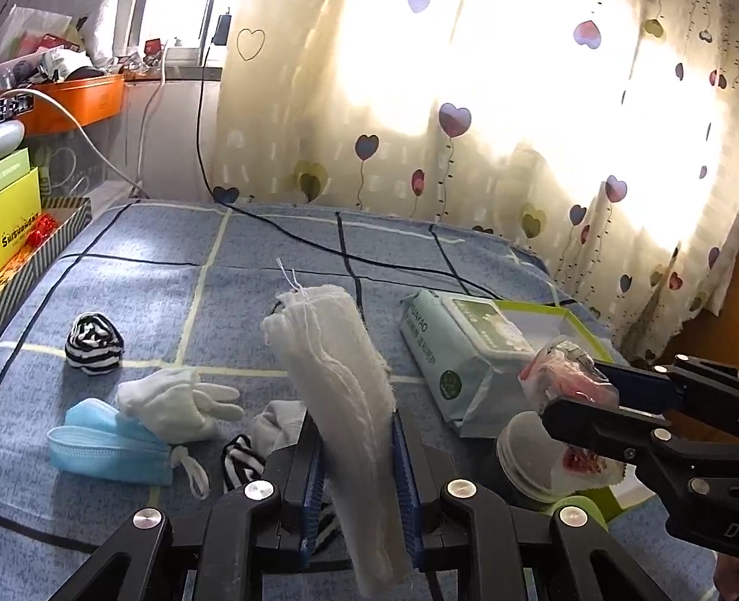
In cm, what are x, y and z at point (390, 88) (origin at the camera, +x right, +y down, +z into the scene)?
(3.7, -34.7, 53.6)

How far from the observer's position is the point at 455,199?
27.31 inches

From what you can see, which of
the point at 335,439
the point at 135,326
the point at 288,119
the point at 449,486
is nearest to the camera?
the point at 449,486

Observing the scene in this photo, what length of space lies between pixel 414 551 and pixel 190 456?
17.7 cm

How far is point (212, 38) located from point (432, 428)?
69.2 centimetres

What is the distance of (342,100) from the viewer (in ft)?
1.70

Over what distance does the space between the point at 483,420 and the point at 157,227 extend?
45.2 centimetres

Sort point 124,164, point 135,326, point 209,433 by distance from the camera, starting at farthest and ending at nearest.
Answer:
point 124,164 > point 135,326 > point 209,433

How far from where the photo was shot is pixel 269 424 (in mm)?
209

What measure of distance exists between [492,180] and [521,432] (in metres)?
0.53

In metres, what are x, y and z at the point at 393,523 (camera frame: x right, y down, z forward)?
(0.008, 0.067, 0.098)

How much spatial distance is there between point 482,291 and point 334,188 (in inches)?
11.70

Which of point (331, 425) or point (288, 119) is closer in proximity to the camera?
point (331, 425)

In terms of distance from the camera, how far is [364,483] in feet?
0.33

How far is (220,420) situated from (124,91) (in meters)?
0.63

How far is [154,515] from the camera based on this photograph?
6.0 cm

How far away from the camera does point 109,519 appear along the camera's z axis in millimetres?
150

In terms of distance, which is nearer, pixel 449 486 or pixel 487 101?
pixel 449 486

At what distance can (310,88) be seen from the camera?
1.642 ft

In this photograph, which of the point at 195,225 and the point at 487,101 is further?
the point at 487,101

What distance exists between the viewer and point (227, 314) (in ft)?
1.10

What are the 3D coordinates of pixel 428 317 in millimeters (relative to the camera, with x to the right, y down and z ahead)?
(53, 15, 334)

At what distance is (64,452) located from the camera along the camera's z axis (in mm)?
148
